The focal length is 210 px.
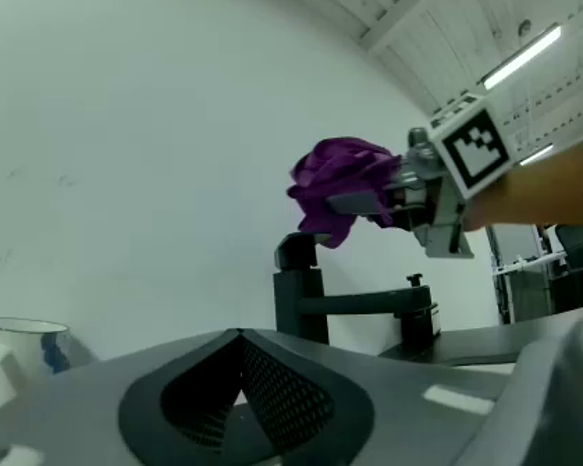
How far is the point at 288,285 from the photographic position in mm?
221

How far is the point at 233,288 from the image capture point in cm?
24.5

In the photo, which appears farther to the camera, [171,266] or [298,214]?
[298,214]

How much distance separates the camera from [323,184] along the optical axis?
218 millimetres

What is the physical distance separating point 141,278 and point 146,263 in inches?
0.71

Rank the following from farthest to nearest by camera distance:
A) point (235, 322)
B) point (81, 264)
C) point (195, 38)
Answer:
point (195, 38), point (235, 322), point (81, 264)

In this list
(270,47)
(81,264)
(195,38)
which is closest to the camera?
(81,264)

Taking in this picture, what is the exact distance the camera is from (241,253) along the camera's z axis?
0.27 meters

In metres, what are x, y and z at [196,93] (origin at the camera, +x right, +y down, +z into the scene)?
(-0.153, -0.245, 0.297)

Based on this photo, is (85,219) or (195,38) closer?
(85,219)

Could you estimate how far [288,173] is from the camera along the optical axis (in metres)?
0.36

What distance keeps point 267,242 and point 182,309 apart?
144mm

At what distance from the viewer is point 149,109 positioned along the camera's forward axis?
23.6 centimetres

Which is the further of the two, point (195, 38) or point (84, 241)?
point (195, 38)

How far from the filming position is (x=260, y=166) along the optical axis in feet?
1.08

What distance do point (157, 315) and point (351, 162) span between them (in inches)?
9.91

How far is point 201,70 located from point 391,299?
47.2 centimetres

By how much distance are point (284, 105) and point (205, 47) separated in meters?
0.23

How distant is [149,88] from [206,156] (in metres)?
0.16

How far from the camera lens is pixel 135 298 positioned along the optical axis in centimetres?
17.4

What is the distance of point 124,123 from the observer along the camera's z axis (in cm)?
20.7

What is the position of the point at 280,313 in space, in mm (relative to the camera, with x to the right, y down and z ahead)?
(-10, 91, 229)

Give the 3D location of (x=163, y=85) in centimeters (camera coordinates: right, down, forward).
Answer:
(-20.0, -25.1, 26.1)
